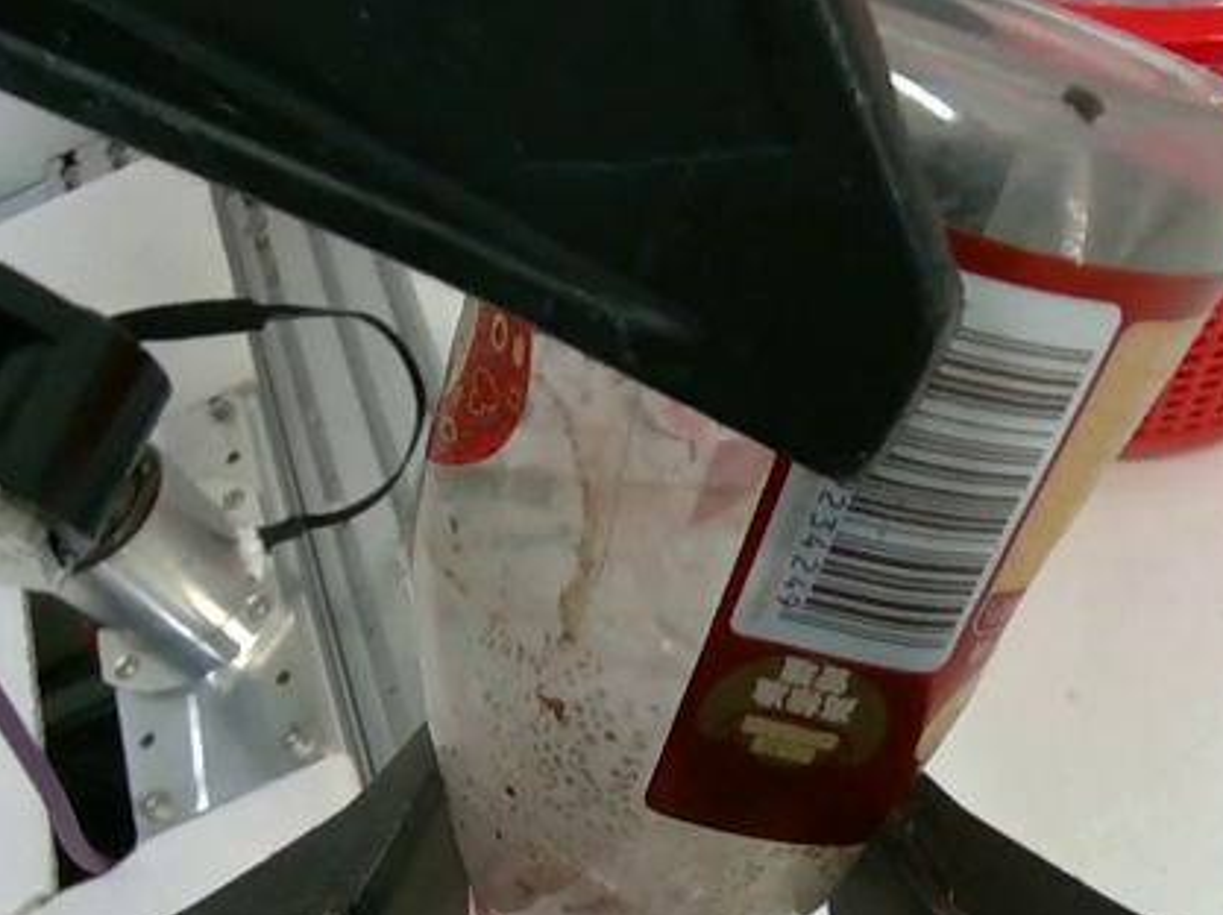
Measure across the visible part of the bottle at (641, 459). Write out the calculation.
True size ≈ 5.3 cm
Endpoints: (458, 344), (977, 670)
Apparent size = √((977 − 458)² + (670 − 344)²) = 613 px
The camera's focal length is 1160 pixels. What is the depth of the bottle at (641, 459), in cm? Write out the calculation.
Depth = focal length × true size ÷ apparent size = 1160 × 5.3 ÷ 613 = 10.0 cm
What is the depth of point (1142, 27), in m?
0.243
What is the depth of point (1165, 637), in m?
0.398
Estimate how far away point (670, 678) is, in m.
0.097
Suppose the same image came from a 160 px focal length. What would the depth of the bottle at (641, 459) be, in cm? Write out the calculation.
Depth = focal length × true size ÷ apparent size = 160 × 5.3 ÷ 613 = 1.4 cm
